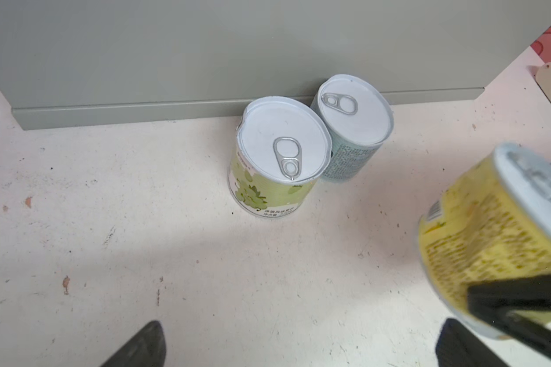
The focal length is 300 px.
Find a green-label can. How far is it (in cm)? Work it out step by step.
Position in the image: (277, 167)
Endpoints: (234, 149), (326, 167)
Apparent size = sqrt((326 - 234)**2 + (167 - 149)**2) = 94 px
Physical size ~ 6.8 cm
Depth = focal length * physical size / apparent size = 300 * 6.8 / 94 = 21.7 cm
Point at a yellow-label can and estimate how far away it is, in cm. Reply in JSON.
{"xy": [506, 232], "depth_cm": 13.0}
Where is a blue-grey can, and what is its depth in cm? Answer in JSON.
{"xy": [353, 126], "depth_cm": 25.3}
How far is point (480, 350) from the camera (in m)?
0.078
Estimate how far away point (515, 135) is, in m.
0.434
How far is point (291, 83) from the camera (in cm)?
28.6
